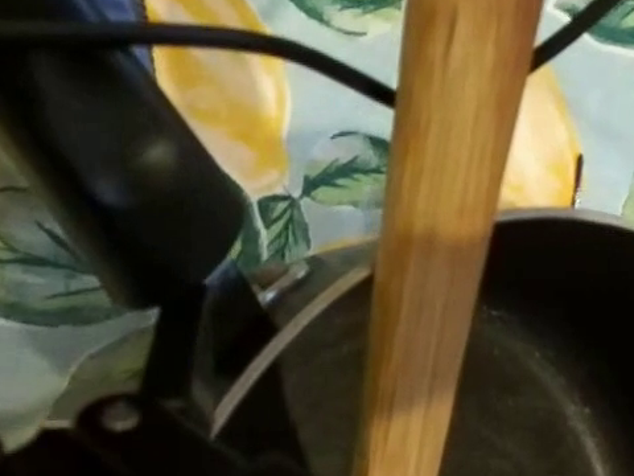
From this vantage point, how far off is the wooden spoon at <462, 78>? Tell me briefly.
The wooden spoon at <462, 78> sits about 14.6 centimeters away.

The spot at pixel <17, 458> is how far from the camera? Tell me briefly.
Roughly 11.4 centimeters.

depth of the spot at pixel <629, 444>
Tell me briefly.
It's roughly 28.8 centimeters from the lens.

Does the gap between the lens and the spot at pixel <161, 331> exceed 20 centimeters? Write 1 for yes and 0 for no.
0

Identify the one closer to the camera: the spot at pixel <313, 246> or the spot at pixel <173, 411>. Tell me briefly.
The spot at pixel <173, 411> sits closer.

